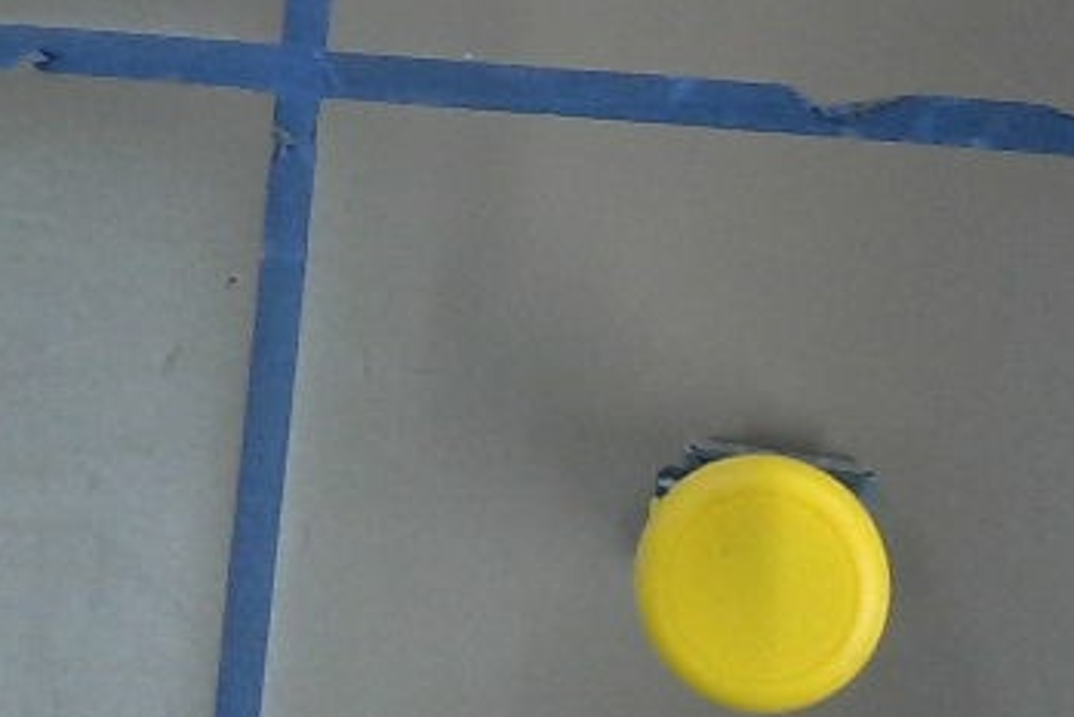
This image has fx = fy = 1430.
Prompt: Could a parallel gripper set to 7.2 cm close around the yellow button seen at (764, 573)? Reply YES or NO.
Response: YES.

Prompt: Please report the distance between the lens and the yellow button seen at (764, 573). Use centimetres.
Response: 24.9 cm.

